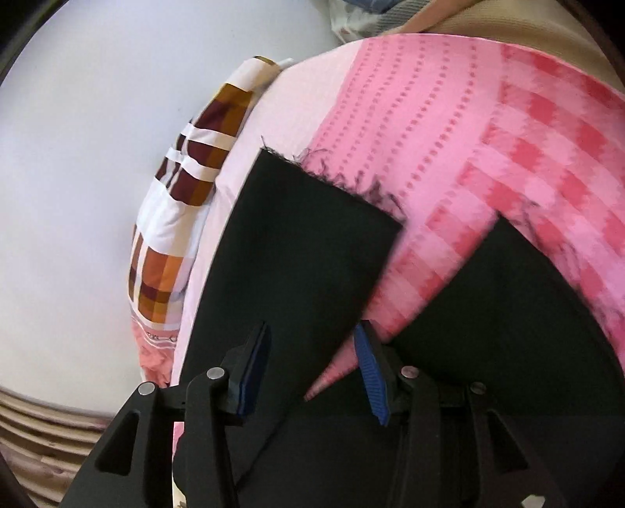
> Which one's further back, the spot at <251, 140> or the spot at <359, 72>?
The spot at <251, 140>
> how much further is the spot at <383, 122> than the spot at <511, 236> from the cam
Roughly is fine.
5cm
> Find the distance between the spot at <485, 423> and the camera. Roughly is fine.
5cm
> depth from camera for the spot at <275, 154>
Roughly is fine.
19cm
> Give the depth of the spot at <357, 136> relative to the camera. Roughly is fine.
14cm
